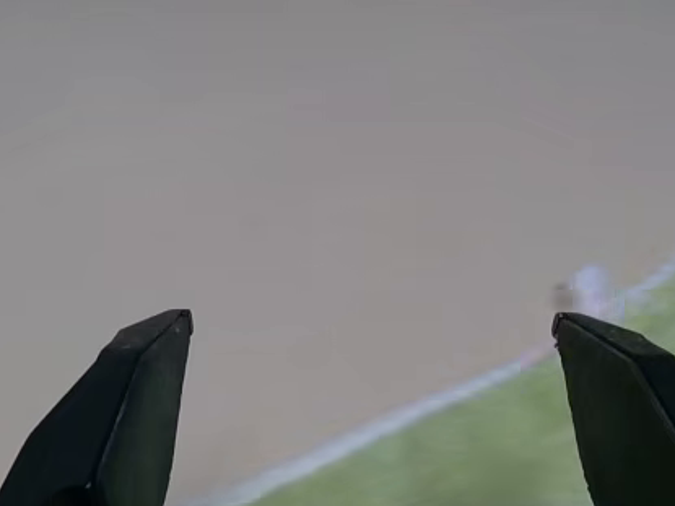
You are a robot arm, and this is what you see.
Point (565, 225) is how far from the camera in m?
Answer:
Roughly 0.323 metres
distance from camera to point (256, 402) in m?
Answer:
Roughly 0.240 metres
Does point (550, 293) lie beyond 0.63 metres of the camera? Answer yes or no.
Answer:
No
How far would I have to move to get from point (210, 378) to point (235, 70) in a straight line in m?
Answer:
Roughly 0.305 metres
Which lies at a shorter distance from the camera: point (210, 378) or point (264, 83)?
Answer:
Point (210, 378)
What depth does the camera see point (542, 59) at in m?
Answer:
Roughly 0.487 metres
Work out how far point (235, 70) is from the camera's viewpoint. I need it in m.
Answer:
Roughly 0.489 metres
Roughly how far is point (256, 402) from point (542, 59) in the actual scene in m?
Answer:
Roughly 0.368 metres
